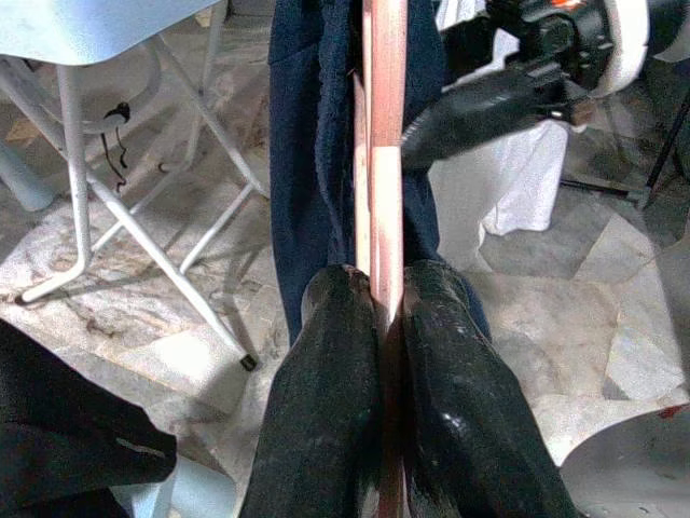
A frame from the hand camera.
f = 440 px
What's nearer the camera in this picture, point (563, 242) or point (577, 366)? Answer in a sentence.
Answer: Looking at point (563, 242) and point (577, 366), the camera sits closer to point (577, 366).
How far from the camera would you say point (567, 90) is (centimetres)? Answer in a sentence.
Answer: The camera sees point (567, 90) at a depth of 16.9 cm.
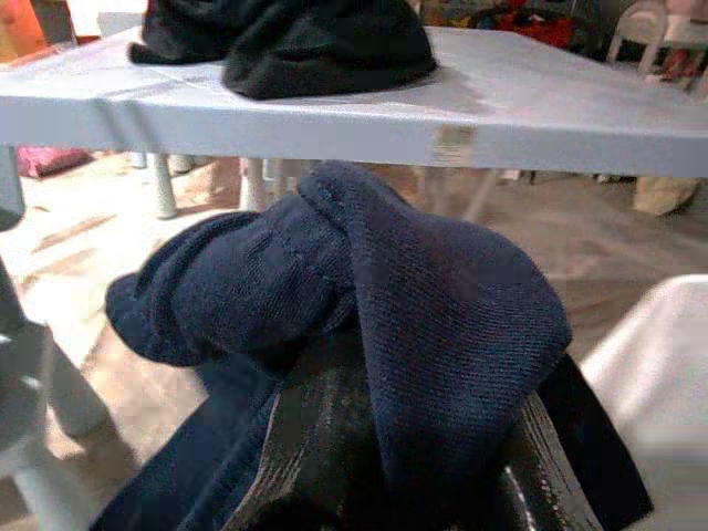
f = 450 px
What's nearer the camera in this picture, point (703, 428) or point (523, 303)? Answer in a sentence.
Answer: Looking at point (703, 428) and point (523, 303), the camera sits closer to point (523, 303).
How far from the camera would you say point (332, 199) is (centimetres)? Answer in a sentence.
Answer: The camera sees point (332, 199) at a depth of 7.3 cm.
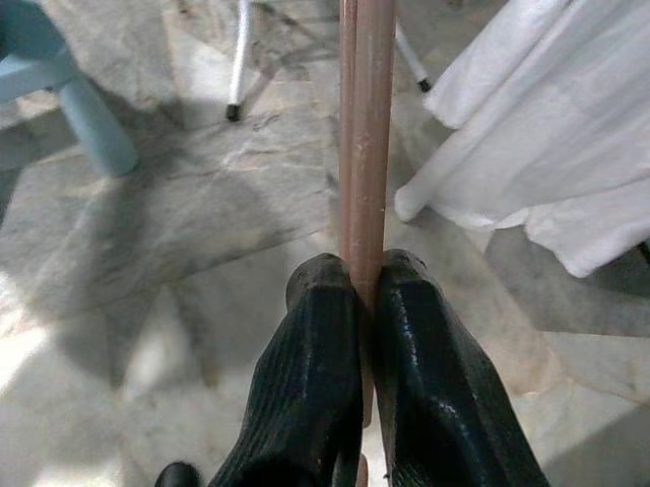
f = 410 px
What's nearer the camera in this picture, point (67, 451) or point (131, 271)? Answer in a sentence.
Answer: Looking at point (67, 451) and point (131, 271), the camera sits closer to point (67, 451).
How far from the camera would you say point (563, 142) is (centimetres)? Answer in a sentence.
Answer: The camera sees point (563, 142) at a depth of 65.7 cm.
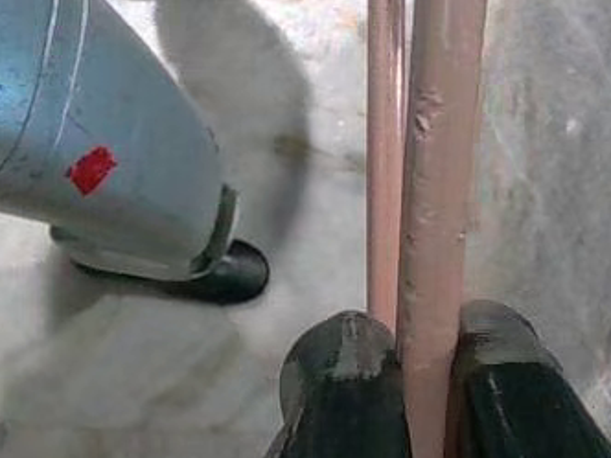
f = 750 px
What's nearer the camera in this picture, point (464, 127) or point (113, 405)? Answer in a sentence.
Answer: Looking at point (464, 127) and point (113, 405), the camera sits closer to point (464, 127).
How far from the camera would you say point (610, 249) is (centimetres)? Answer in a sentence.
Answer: The camera sees point (610, 249) at a depth of 76.7 cm.
